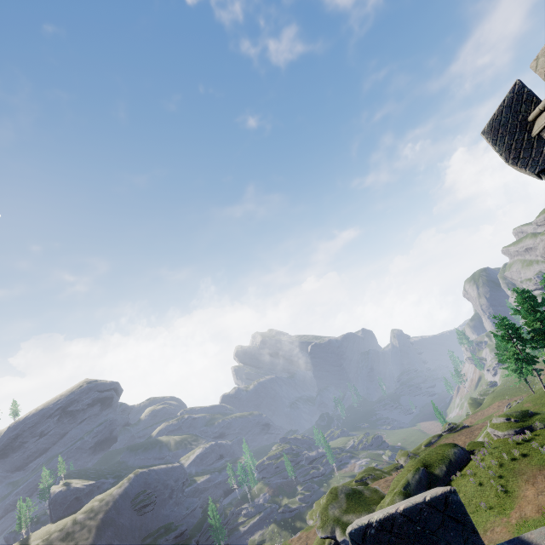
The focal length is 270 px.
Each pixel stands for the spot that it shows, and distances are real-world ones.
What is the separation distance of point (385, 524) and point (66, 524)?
113 metres

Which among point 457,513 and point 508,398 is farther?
point 508,398

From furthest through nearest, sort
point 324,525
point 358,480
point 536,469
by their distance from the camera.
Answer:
point 358,480, point 324,525, point 536,469

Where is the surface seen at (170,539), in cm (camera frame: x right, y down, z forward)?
(-2817, 7391, 7544)

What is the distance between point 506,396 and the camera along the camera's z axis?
241 feet

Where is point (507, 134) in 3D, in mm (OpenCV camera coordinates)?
(6178, -3644, 7176)

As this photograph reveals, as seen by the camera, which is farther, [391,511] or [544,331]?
[544,331]

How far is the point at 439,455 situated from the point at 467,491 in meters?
4.94

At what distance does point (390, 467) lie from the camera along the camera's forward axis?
2248 inches

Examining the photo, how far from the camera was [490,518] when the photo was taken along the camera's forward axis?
936 inches

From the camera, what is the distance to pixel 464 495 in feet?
89.2

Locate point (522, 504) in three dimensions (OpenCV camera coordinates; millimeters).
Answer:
(21081, 19573, 22984)

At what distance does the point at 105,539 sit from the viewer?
7312cm

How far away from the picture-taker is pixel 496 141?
736cm

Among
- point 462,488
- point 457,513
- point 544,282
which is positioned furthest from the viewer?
point 544,282

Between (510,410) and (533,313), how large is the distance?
54.9 ft

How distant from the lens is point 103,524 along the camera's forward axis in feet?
250

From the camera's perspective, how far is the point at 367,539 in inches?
123

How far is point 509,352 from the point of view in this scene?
33812 mm

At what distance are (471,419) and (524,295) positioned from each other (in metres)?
56.3

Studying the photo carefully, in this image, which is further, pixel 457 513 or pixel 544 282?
pixel 544 282

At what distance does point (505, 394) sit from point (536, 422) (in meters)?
59.8

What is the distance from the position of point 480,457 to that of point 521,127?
37.0 meters
